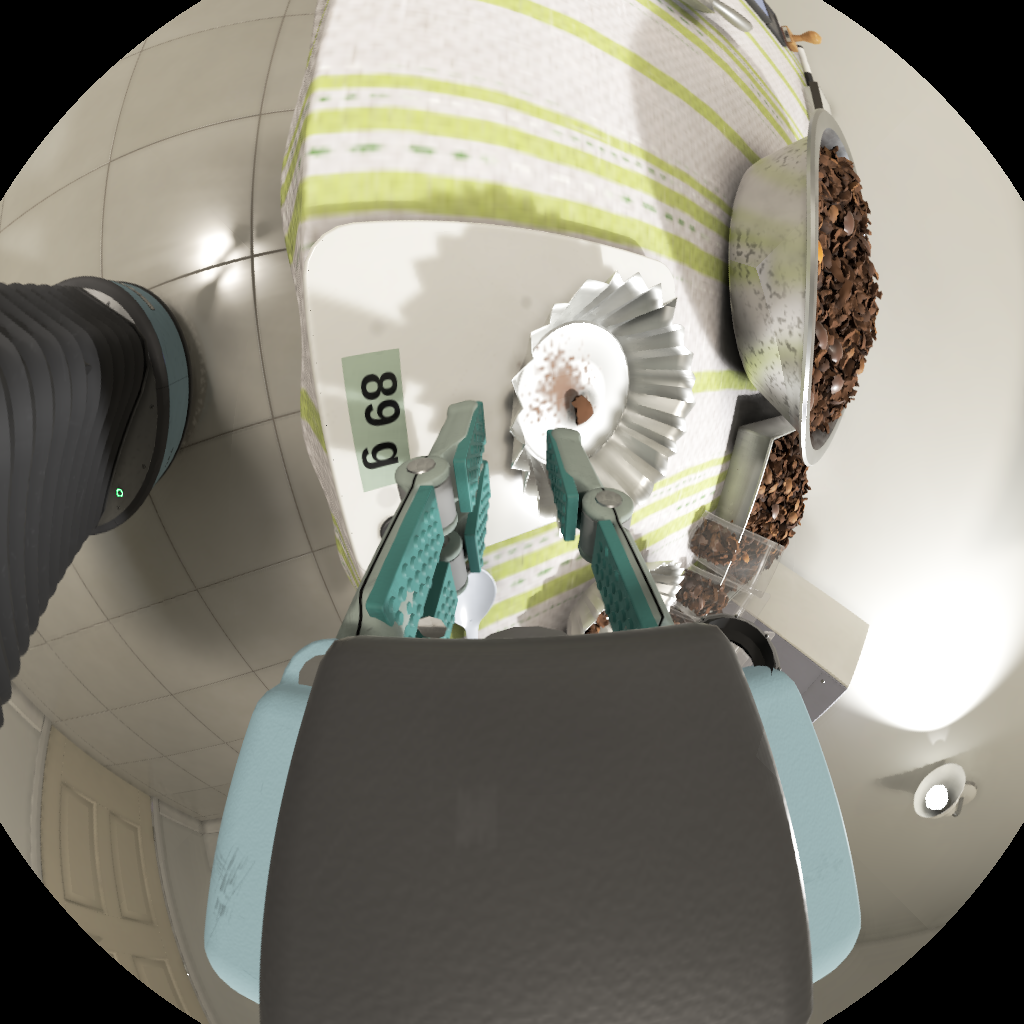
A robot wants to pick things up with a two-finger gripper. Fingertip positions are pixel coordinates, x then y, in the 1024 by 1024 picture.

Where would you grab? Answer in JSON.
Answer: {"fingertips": [[556, 419], [599, 397]]}

